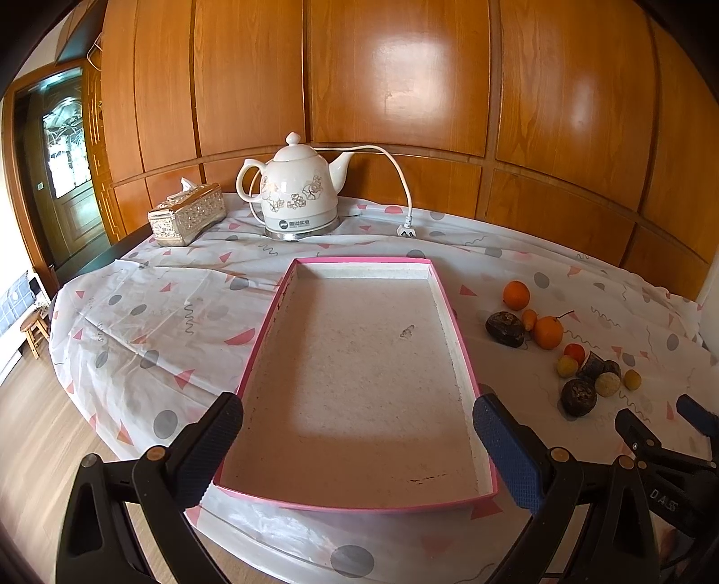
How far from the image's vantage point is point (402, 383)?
24.0cm

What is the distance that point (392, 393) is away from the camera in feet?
0.762

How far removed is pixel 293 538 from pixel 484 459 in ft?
0.482

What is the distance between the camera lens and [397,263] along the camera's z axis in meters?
0.363

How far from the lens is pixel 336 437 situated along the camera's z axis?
0.200m

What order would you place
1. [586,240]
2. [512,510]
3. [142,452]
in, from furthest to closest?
[586,240], [142,452], [512,510]

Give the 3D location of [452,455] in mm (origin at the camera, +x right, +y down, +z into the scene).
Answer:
(73, 109, 184)

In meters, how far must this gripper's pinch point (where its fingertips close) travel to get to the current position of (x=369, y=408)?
0.101

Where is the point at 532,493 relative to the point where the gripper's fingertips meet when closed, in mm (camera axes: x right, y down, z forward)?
(50, 17, -76)

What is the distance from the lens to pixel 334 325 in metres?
0.301

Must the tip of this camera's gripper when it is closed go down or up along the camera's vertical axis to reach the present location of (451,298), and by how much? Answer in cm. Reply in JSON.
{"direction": "up", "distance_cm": 5.5}

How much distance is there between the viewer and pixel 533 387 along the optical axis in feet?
0.774

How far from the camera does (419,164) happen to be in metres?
0.486

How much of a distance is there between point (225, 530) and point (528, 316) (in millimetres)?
386

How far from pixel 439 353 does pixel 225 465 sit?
0.713 ft

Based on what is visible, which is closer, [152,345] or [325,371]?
[325,371]

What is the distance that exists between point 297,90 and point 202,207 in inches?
13.50

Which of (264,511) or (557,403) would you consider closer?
(264,511)

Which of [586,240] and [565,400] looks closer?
[565,400]

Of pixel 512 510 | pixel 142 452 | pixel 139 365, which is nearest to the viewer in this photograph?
pixel 512 510

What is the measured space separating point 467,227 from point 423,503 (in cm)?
49.2

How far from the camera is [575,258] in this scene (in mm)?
442

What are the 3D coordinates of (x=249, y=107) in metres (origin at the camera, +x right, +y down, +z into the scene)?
(-0.262, -0.503, 0.498)

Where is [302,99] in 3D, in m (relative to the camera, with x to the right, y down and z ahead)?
(-0.119, -0.467, 0.463)

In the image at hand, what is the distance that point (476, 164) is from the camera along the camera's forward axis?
0.449 meters

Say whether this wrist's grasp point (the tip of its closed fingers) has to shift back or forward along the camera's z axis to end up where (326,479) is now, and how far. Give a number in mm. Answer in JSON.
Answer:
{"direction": "forward", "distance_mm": 42}

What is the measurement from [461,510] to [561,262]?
1.517ft
